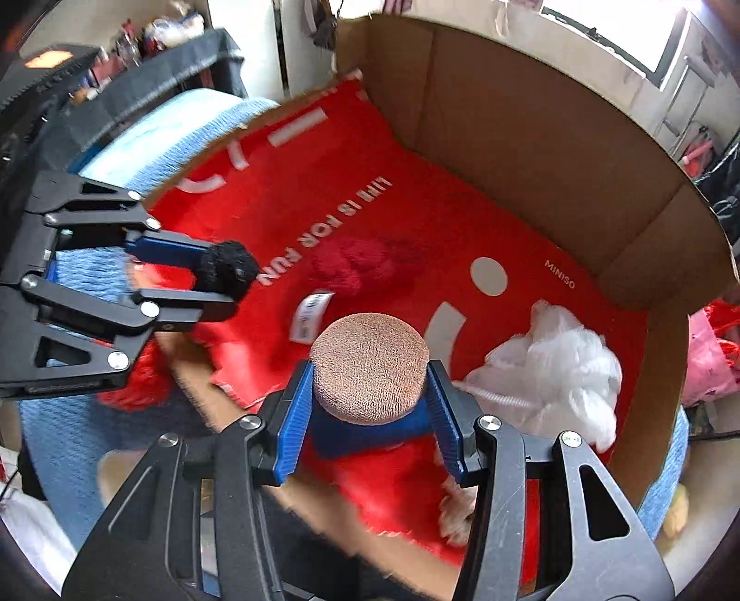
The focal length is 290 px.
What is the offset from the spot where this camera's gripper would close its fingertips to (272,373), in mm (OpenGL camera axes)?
(-55, -7, -22)

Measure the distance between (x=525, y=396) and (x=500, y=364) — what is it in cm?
2.1

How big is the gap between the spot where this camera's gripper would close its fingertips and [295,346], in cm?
5.3

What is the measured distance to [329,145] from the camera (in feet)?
0.696

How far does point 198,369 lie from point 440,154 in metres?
0.239

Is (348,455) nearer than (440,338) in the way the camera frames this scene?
Yes

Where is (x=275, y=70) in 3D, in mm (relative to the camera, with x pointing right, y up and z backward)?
(-509, 1247, -1155)

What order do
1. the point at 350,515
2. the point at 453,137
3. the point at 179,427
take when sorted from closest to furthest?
the point at 350,515, the point at 179,427, the point at 453,137

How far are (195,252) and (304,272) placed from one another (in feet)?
0.241

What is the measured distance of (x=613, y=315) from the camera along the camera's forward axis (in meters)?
0.174

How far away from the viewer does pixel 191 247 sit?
4.76 inches

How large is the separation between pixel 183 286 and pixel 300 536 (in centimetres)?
17.2

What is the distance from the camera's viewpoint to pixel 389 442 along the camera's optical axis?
136mm

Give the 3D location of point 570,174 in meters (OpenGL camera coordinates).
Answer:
(0.142, 0.084, -0.149)

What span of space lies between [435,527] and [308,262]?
0.592 feet

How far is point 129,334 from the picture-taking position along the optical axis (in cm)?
7.1

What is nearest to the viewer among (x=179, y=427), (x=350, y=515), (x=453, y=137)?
(x=350, y=515)

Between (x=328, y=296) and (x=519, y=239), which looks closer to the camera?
(x=328, y=296)

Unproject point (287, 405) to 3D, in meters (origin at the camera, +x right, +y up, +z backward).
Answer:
(-0.026, -0.035, -0.084)

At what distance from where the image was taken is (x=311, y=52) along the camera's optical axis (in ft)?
3.863

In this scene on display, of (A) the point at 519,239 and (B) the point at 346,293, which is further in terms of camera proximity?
(A) the point at 519,239

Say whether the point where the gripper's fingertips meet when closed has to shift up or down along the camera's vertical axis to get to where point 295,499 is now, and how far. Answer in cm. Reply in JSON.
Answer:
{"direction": "down", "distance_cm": 5.2}

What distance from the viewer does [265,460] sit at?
0.065 metres

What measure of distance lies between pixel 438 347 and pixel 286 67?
5.695 feet

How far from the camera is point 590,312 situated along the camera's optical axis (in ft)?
0.580

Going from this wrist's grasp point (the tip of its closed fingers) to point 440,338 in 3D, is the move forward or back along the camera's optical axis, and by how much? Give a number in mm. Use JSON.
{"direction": "forward", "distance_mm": 35}

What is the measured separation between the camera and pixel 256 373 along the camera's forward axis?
0.147 m
